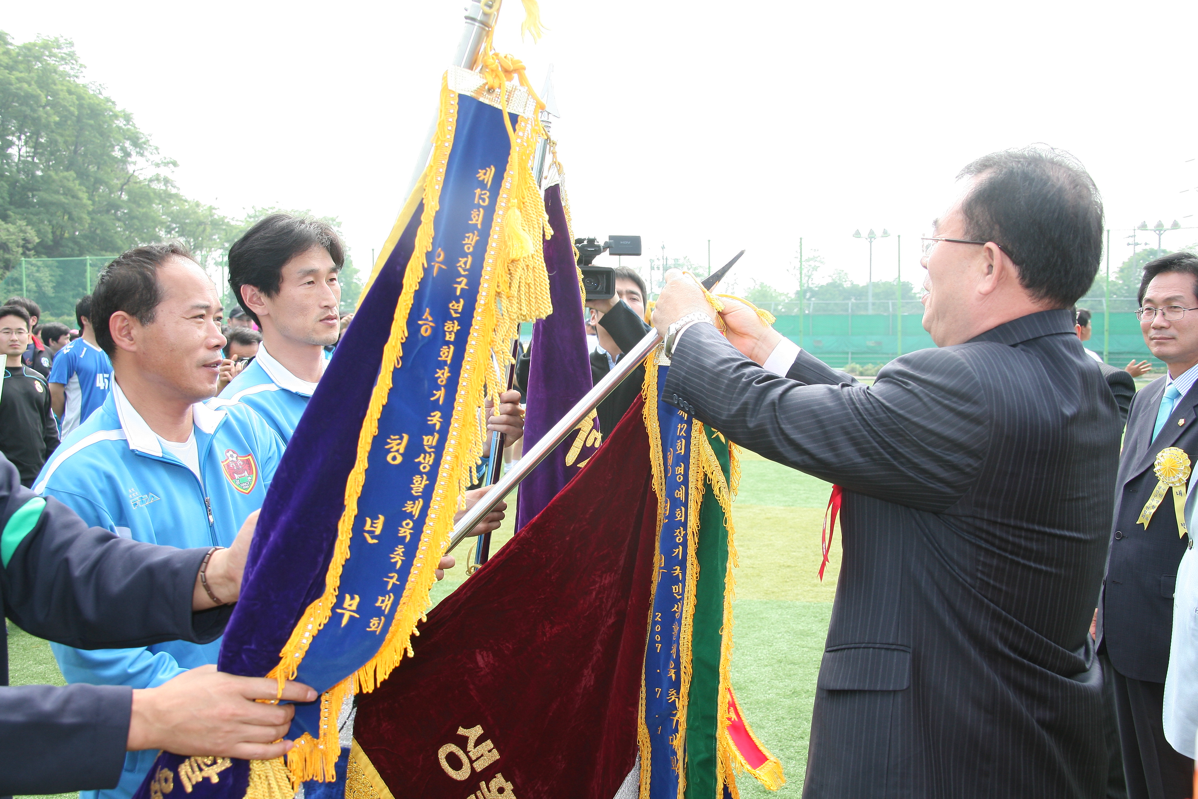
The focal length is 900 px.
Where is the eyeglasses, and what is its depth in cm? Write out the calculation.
Pixel: (956, 241)
Endpoints: (924, 244), (1010, 252)
Apparent size = sqrt((1010 - 924)**2 + (252 - 244)**2) = 86 px
Real size ~ 11.9 cm
Distance = focal length * real size / apparent size = 900 * 11.9 / 86 = 124.5 cm
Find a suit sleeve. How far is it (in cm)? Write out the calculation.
Pixel: (845, 418)
Endpoints: (667, 380), (984, 449)
Apparent size = sqrt((984 - 667)**2 + (449 - 380)**2) = 324 px
Real size ~ 40.0 cm
Distance = focal length * real size / apparent size = 900 * 40.0 / 324 = 111.1 cm
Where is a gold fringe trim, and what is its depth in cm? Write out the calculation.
Pixel: (465, 436)
Endpoints: (316, 776), (527, 120)
Apparent size = sqrt((527 - 316)**2 + (776 - 120)**2) = 689 px
Real size ~ 82.2 cm
Distance = focal length * real size / apparent size = 900 * 82.2 / 689 = 107.4 cm
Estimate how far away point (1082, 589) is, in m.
1.171
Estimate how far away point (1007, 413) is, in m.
1.084
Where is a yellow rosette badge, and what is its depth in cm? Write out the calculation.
Pixel: (1167, 480)
Endpoints: (1147, 528), (1175, 447)
Apparent size = sqrt((1175 - 1147)**2 + (528 - 447)**2) = 86 px
Real size ~ 17.4 cm
Distance = focal length * real size / apparent size = 900 * 17.4 / 86 = 182.1 cm
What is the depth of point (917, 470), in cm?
108.6
